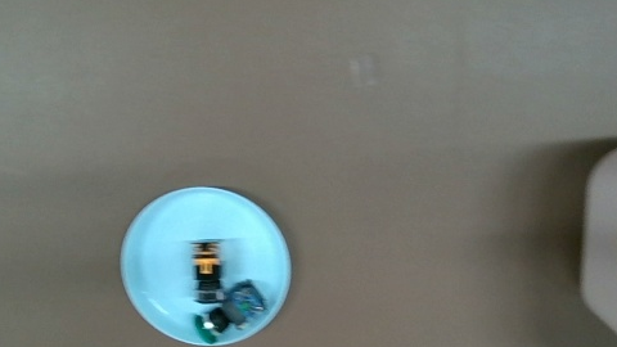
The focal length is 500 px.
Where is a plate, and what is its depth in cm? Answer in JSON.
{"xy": [187, 216], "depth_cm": 54.9}
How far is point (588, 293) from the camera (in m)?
0.535
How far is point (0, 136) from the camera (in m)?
0.544
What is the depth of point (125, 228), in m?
0.562
